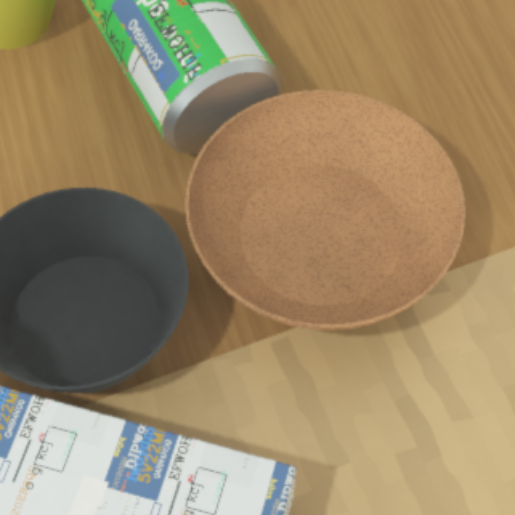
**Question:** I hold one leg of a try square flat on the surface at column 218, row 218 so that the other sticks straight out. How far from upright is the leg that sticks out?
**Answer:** 42 deg

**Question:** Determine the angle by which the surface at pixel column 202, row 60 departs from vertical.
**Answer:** 80 deg

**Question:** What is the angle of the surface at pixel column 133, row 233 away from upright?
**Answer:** 21 deg

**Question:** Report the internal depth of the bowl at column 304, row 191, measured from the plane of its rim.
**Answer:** 2.9 cm

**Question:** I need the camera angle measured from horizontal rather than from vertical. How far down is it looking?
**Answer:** 61 deg

